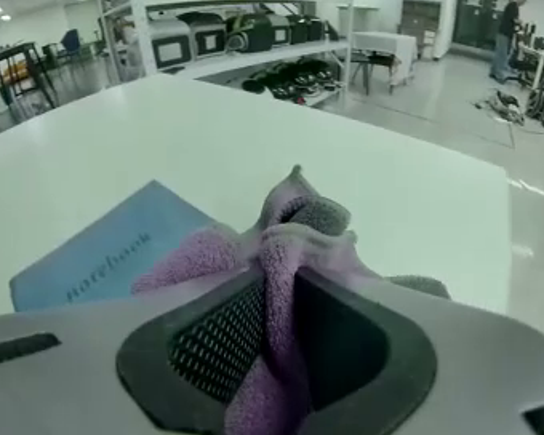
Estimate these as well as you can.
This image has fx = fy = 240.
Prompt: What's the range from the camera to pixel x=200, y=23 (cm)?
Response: Around 106.6 centimeters.

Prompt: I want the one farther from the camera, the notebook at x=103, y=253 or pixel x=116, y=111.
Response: I think pixel x=116, y=111.

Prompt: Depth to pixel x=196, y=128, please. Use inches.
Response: Close to 11.8 inches.

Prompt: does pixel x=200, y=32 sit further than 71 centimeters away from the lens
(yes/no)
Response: yes

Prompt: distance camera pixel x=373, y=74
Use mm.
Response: I'd say 2961 millimeters.

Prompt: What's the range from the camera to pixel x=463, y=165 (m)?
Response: 0.210 meters, roughly.

